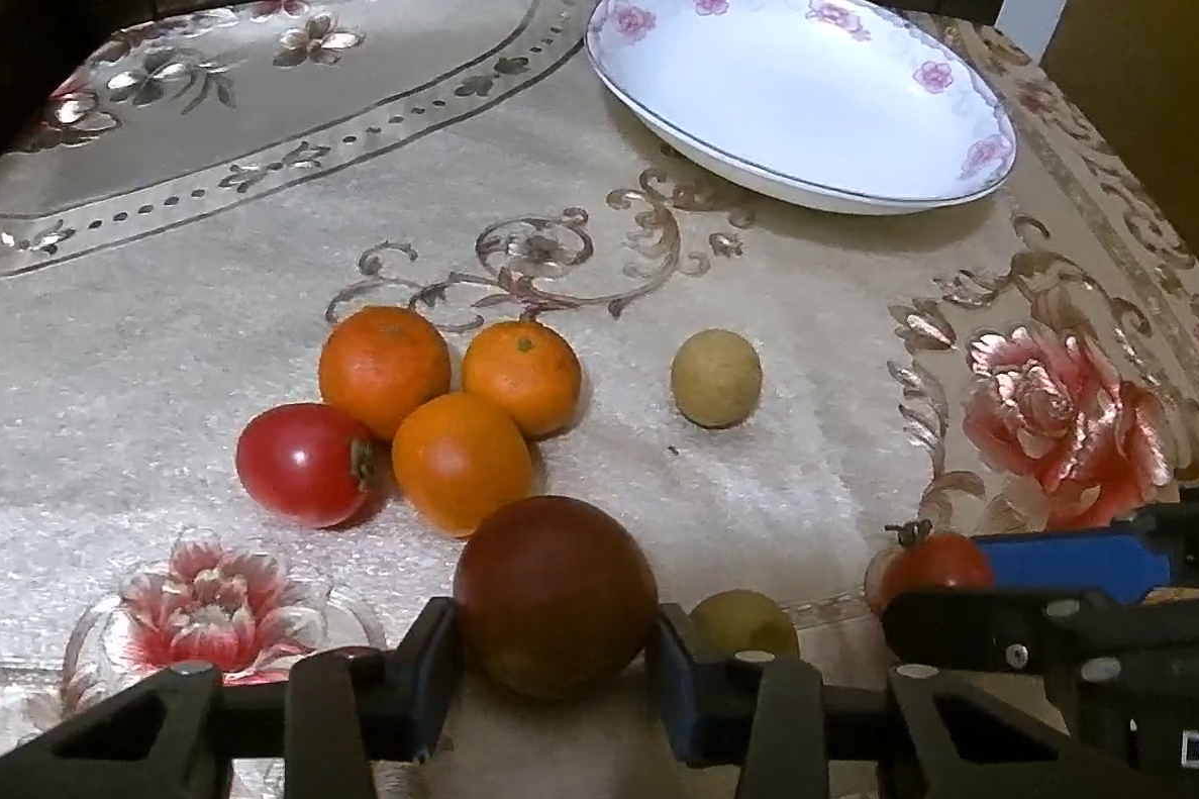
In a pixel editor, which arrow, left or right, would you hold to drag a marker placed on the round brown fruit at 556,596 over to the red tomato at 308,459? left
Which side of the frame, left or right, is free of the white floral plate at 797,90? left
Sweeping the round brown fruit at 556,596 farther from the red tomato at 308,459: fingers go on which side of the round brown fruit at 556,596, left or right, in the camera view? left
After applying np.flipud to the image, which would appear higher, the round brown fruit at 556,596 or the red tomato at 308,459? the round brown fruit
